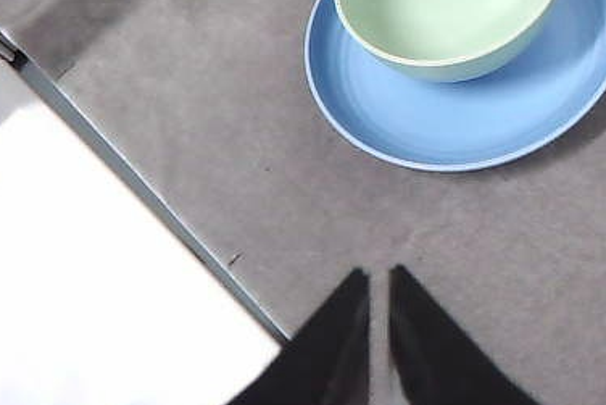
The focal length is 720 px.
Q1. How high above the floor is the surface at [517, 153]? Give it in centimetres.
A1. 1.7 cm

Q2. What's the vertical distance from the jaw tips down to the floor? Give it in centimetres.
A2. 26.7 cm

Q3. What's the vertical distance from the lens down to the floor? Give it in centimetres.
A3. 38.5 cm

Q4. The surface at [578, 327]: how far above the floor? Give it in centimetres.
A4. 0.0 cm

